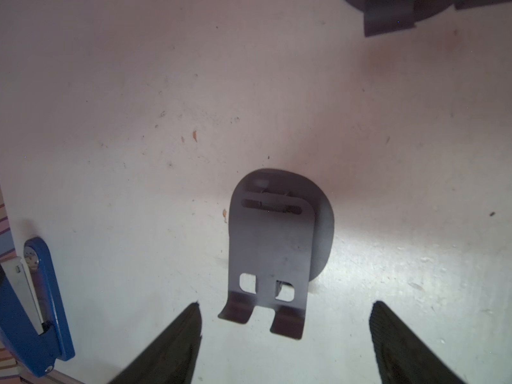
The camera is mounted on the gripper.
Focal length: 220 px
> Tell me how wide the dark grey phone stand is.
Approx. 7.3 centimetres
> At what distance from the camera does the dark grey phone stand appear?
Approx. 14.8 centimetres
